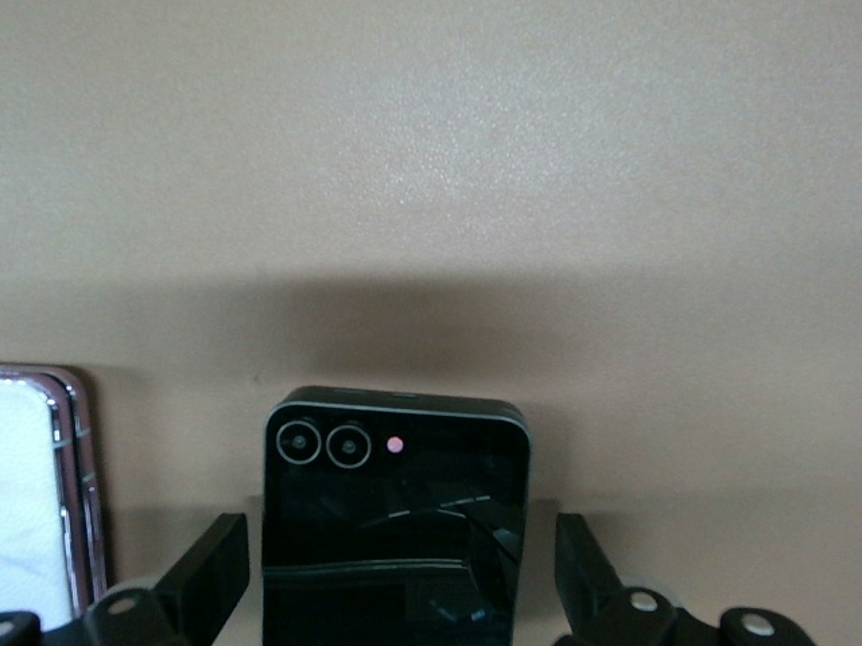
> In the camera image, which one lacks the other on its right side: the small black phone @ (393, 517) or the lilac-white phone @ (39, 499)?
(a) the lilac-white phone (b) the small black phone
(b) the small black phone
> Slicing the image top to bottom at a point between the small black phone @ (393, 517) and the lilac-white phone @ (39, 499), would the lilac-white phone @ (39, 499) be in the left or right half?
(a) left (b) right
(a) left
